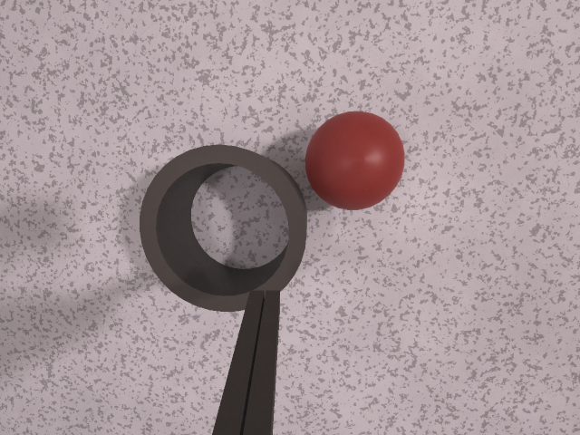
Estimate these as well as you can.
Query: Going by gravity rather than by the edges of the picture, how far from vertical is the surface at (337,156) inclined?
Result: about 67 degrees
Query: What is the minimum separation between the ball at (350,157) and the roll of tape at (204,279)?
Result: about 0.3 inches
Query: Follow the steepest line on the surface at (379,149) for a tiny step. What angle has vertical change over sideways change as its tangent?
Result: about 22 degrees
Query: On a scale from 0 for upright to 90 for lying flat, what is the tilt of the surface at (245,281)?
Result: about 0 degrees
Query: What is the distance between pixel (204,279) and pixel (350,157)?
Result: about 4.6 inches
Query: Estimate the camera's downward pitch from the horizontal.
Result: about 81 degrees
